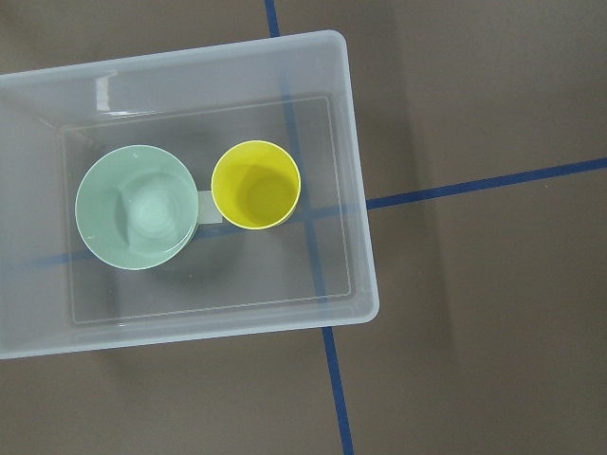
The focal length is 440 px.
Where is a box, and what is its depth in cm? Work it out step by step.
Position in the image: (357, 190)
Opposite edges: (161, 53), (190, 339)
Span in the image = √((190 - 161)² + (339 - 53)²) = 287 px
Actual span ≈ 23.9 cm
Depth = focal length · actual span / span in the image = 440 · 23.9 / 287 = 36.6 cm
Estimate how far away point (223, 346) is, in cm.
44.6
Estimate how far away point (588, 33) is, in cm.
45.3
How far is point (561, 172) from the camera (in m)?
0.442
